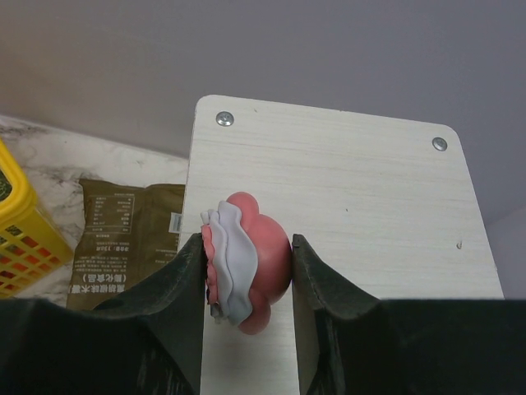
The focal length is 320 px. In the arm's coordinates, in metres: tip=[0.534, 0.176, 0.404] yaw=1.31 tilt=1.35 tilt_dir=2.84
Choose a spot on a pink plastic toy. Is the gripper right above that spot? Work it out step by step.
Pink plastic toy: at (270, 257)
Where the gripper would land: (252, 241)
Error right in the picture ~ 0.005 m
Error up in the picture ~ -0.014 m
Picture right, in the arm's axes = (cos(yaw), sin(yaw)) = (cos(1.31), sin(1.31)) = (0.258, 0.966)
Picture up, in the arm's axes = (-sin(yaw), cos(yaw)) = (-0.966, 0.258)
Move = error right * picture right + error up * picture up = 0.005 * (0.258, 0.966) + (-0.014) * (-0.966, 0.258) = (0.015, 0.001) m
Target = tip + move = (0.534, 0.176) + (0.015, 0.001) = (0.549, 0.177) m
Length of the move = sqrt(0.015**2 + 0.001**2) = 0.015 m
Lined up (within 0.02 m)? 0.015 < 0.02, so yes
